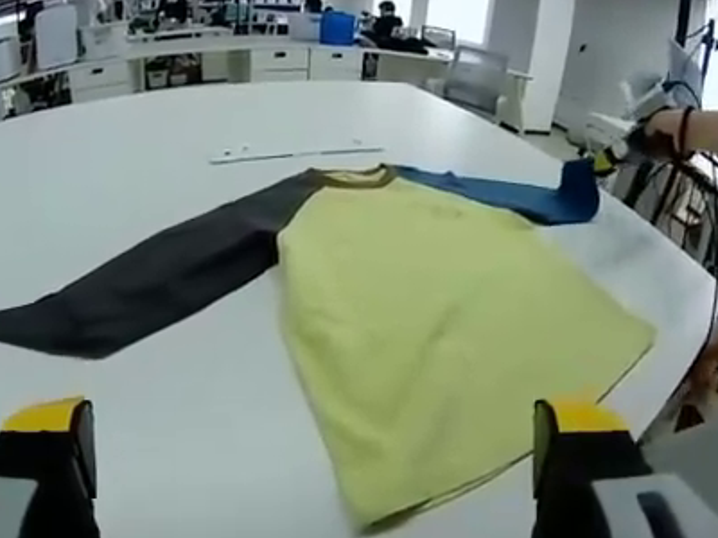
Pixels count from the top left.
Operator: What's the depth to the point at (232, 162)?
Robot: 52.3cm or so.
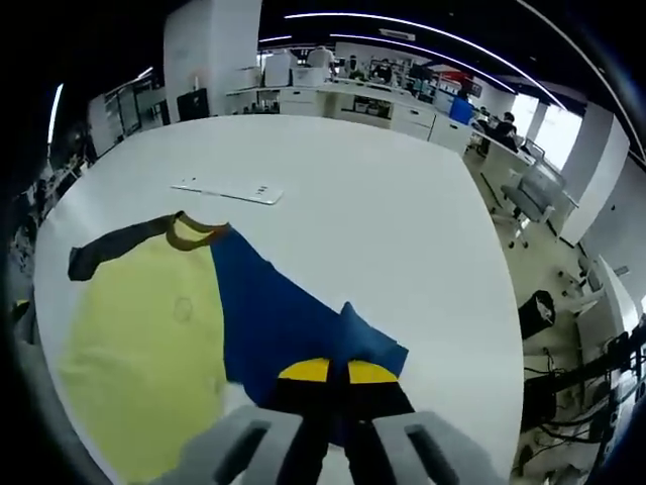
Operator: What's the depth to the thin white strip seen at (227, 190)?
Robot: 36.2cm or so.
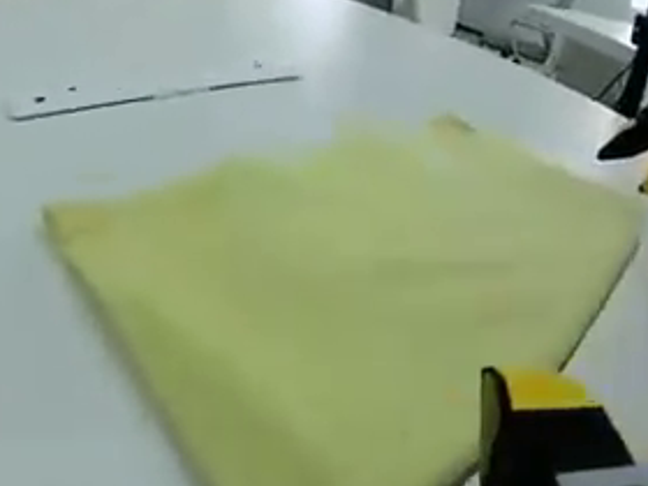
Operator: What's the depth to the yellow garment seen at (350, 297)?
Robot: 23.0cm or so.
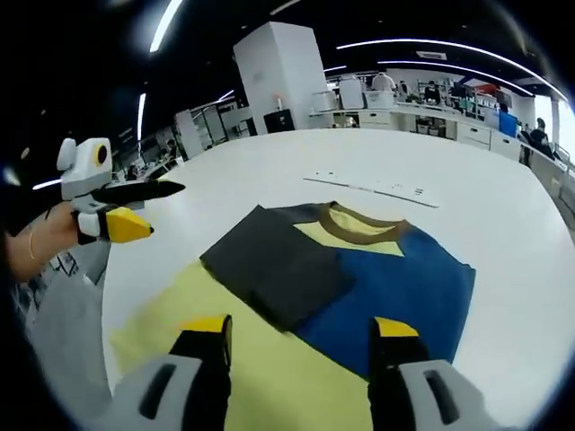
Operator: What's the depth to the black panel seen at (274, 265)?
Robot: 21.6cm or so.
